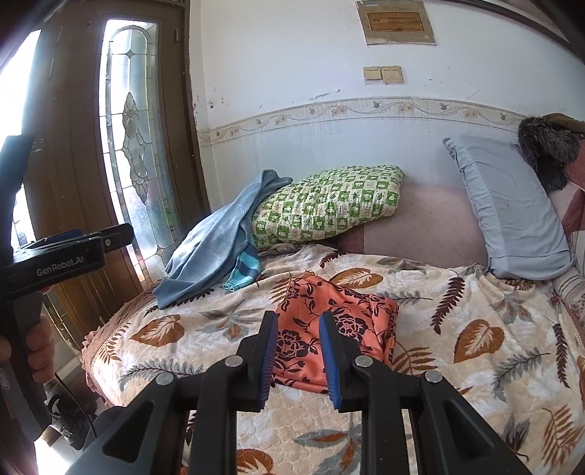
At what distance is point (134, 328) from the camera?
1.585ft

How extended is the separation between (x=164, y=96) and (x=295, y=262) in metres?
1.151

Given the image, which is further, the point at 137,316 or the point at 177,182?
the point at 177,182

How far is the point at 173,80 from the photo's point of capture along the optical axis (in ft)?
3.212

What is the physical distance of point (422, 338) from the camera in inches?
15.63

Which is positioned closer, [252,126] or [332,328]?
[332,328]

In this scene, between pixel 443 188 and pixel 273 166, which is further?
pixel 273 166

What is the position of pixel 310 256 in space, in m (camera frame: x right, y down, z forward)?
(0.059, 0.060, 0.752)

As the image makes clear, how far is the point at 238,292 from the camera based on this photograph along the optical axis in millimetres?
616

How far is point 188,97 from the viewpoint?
1087 mm

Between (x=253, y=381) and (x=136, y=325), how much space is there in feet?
2.031

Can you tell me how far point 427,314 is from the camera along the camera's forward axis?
45.8cm

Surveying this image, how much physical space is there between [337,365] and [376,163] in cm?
101.6

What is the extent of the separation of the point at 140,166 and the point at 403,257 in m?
1.221

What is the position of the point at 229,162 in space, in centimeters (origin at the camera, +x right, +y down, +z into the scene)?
(-37.6, -45.2, 130.0)

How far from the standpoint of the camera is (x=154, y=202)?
3.395 ft

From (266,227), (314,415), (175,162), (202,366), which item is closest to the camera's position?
(314,415)

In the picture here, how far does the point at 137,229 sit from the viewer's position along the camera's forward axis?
958 mm

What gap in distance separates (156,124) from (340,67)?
3.128 feet

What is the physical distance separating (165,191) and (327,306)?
1.055 m

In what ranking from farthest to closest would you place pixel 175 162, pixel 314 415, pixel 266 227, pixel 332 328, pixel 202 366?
pixel 175 162 > pixel 266 227 > pixel 202 366 > pixel 314 415 > pixel 332 328

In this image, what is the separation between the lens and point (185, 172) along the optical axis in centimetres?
119.1

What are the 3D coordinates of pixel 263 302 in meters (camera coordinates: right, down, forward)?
(-0.075, 0.167, 0.578)
